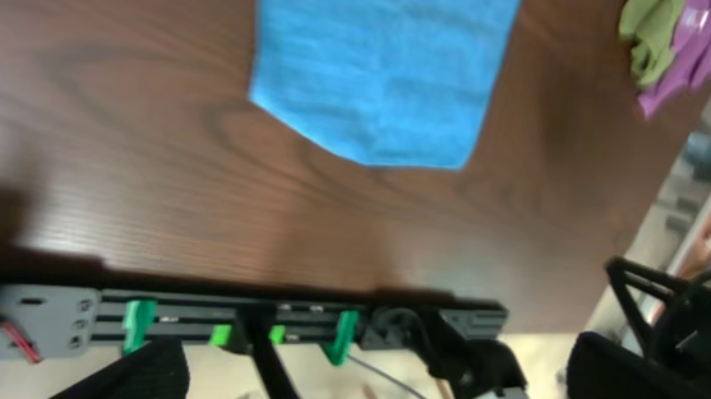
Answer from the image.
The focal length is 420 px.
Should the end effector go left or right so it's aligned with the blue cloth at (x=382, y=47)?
Right.
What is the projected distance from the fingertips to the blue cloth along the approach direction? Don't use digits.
Fifteen inches.
